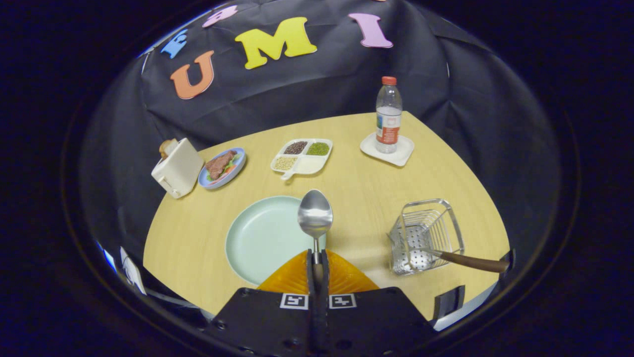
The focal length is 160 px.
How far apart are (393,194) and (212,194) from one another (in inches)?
19.82

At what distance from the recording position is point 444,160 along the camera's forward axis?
332 millimetres

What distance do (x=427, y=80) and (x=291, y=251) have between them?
3.390ft

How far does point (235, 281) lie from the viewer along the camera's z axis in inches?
8.18

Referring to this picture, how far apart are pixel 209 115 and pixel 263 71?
401mm

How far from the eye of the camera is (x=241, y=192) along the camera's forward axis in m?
0.405

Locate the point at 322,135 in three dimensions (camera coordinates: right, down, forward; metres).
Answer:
(0.018, -0.175, 0.553)

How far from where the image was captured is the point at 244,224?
30.0 centimetres

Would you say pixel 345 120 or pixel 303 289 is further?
pixel 345 120

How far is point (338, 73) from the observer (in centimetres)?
61.0

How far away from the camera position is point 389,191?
31.5cm

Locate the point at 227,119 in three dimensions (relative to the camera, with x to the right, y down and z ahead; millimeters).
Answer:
(-495, -372, 723)

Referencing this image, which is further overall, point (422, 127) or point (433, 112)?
point (433, 112)

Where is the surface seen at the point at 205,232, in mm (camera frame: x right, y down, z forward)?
(-285, 155, 311)

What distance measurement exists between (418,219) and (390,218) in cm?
5.4

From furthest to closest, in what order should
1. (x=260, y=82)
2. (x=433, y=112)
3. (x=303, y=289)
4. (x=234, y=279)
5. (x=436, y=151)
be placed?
(x=433, y=112) > (x=260, y=82) > (x=436, y=151) > (x=234, y=279) > (x=303, y=289)

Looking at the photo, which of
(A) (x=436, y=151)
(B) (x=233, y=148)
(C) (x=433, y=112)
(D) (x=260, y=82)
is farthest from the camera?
(C) (x=433, y=112)

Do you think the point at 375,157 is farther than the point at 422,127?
No

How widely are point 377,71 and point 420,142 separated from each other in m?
0.521

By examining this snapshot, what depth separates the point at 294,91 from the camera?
2.212 ft

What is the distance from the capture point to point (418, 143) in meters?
0.412

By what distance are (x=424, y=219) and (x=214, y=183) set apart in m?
0.538

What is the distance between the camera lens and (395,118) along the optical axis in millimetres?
315
